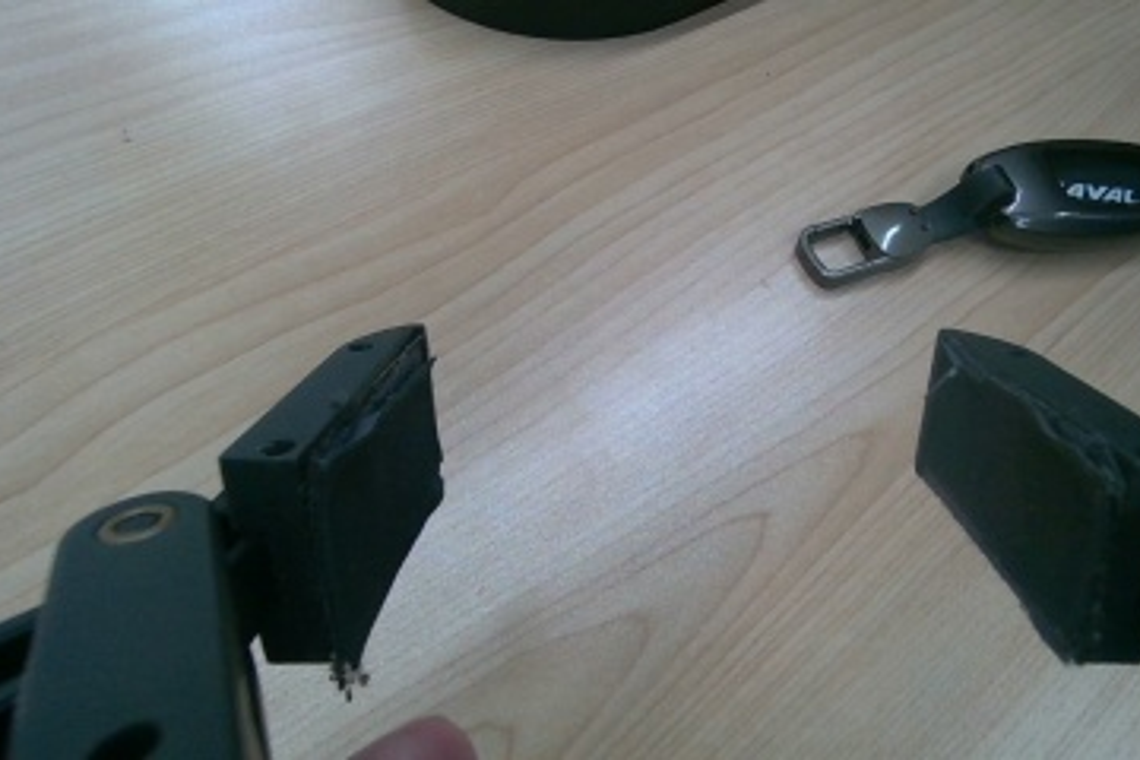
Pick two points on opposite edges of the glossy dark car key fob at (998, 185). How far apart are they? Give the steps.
Real size ~ 3.0 cm
Edge pixels: (993, 152), (1009, 243)
Apparent size = sqrt((1009 - 993)**2 + (243 - 152)**2) = 92 px
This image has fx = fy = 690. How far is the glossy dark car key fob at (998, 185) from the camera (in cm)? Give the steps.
Distance = focal length * real size / apparent size = 690 * 3.0 / 92 = 22.5 cm
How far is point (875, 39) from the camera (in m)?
0.275
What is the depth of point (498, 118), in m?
0.231
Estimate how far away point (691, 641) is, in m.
0.156
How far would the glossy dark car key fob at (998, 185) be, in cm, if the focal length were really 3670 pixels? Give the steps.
Distance = focal length * real size / apparent size = 3670 * 3.0 / 92 = 119.7 cm
